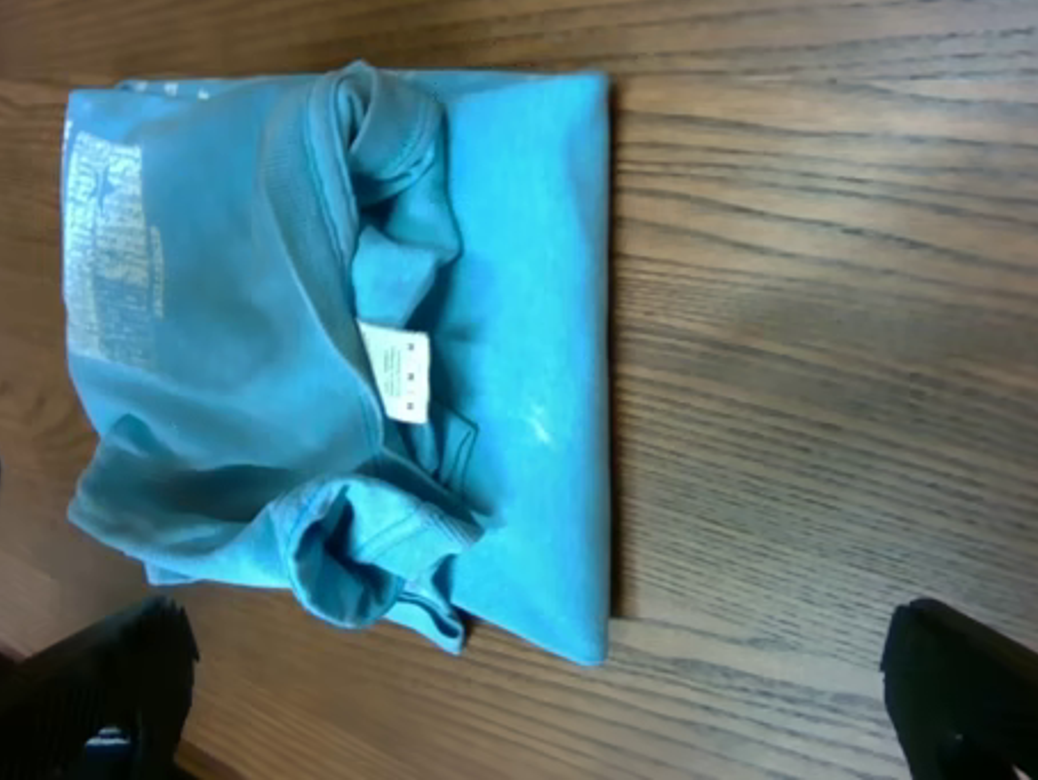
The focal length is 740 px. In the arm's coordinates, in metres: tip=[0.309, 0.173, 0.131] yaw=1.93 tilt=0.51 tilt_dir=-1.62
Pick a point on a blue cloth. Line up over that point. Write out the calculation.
Blue cloth: pixel (293, 207)
Spot straight below the gripper: (757, 388)
Error right in the image ~ -0.119 m
Error up in the image ~ 0.050 m
Image right, in the arm's axes = (cos(yaw), sin(yaw)) = (cos(1.93), sin(1.93)) = (-0.352, 0.936)
Image up, in the arm's axes = (-sin(yaw), cos(yaw)) = (-0.936, -0.352)
Move = error right * image right + error up * image up = -0.119 * (-0.352, 0.936) + 0.050 * (-0.936, -0.352) = (-0.005, -0.129) m
Target = tip + move = (0.309, 0.173) + (-0.005, -0.129) = (0.304, 0.044) m
Length of the move = sqrt((-0.005)**2 + (-0.129)**2) = 0.129 m
Lined up to begin with (within 0.02 m)? 0.129 >= 0.02, so no
